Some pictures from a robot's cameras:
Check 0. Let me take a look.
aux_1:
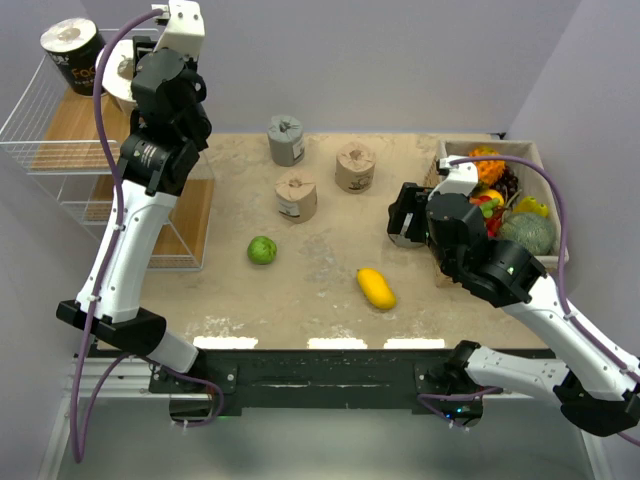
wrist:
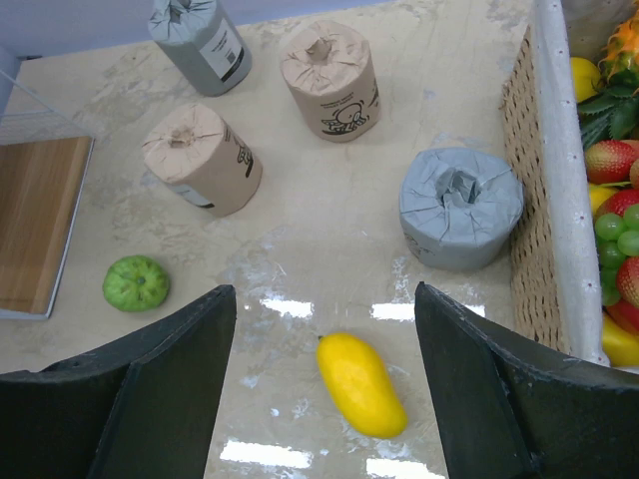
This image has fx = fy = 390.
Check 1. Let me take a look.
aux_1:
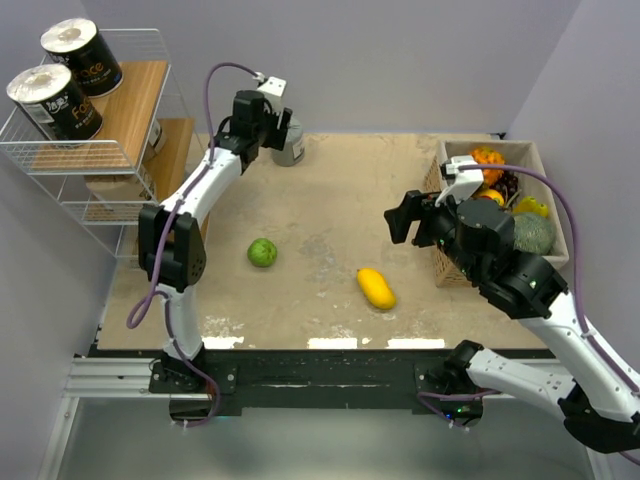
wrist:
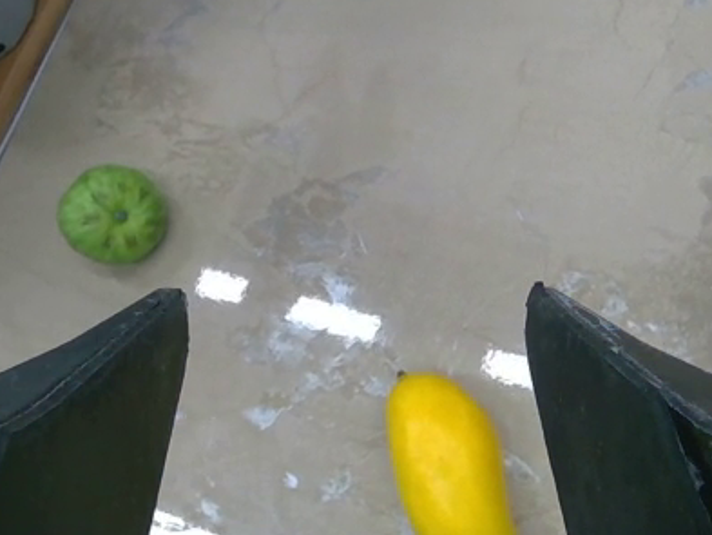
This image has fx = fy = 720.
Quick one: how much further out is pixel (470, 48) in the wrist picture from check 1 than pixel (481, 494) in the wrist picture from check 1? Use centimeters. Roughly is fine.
approx. 14 centimetres
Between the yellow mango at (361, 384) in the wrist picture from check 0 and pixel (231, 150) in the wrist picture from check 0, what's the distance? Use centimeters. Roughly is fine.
approx. 30 centimetres
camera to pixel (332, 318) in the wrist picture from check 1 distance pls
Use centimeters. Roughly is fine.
approx. 51 centimetres
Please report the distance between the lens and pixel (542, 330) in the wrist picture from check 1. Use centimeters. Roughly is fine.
approx. 14 centimetres
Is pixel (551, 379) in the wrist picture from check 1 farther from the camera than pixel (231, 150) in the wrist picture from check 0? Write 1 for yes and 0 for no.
0
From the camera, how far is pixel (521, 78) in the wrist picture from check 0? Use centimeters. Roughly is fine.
approx. 42 centimetres
